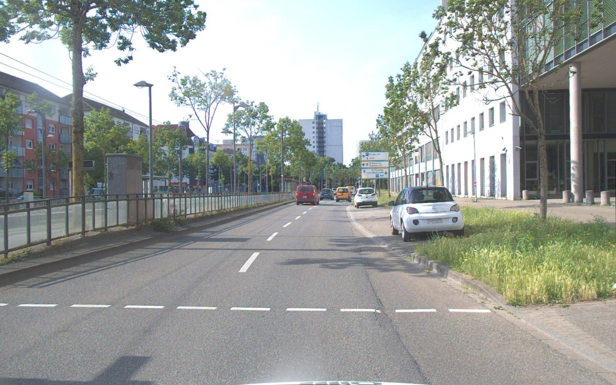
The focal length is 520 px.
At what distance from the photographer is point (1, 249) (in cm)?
941

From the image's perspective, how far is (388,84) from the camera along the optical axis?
1035 inches

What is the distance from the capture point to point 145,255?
12170mm

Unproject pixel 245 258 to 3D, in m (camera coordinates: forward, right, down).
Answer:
(11.36, -1.47, 1.44)

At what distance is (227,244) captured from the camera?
14.2 meters

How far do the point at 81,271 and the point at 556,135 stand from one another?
3324cm

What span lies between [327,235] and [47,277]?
30.2 ft

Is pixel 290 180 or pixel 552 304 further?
pixel 290 180

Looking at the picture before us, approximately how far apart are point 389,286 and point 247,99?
32.6 metres

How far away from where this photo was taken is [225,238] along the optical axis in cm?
1583

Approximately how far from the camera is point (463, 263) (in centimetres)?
865

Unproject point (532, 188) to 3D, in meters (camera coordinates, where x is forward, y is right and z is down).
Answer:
(35.70, 15.13, -0.06)

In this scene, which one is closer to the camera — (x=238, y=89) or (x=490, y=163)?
(x=238, y=89)

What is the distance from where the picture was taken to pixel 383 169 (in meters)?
50.6

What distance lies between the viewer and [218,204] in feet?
85.8

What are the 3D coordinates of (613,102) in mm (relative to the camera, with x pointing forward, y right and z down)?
(35005, 20308, -5597)

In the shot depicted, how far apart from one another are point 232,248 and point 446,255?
5.91 metres

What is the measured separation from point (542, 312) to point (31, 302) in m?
6.77

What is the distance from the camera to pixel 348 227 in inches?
795

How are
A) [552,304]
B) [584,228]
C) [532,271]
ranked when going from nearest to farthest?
[552,304]
[532,271]
[584,228]

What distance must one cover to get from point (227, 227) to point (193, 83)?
1019cm

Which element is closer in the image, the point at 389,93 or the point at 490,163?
the point at 389,93

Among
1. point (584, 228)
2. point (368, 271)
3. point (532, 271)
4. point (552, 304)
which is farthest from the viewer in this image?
point (584, 228)
